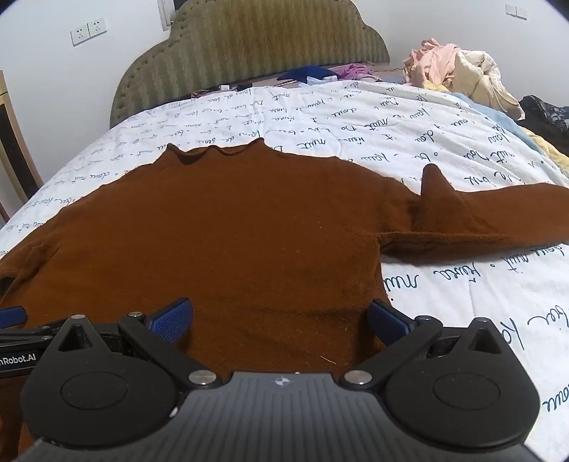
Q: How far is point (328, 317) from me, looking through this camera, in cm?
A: 16.0cm.
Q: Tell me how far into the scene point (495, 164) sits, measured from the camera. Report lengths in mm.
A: 264mm.
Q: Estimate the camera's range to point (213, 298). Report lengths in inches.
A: 7.3in.
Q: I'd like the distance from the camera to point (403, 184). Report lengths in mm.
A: 263mm.
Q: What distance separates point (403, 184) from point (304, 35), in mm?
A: 1567mm.
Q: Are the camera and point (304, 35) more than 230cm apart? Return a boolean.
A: False
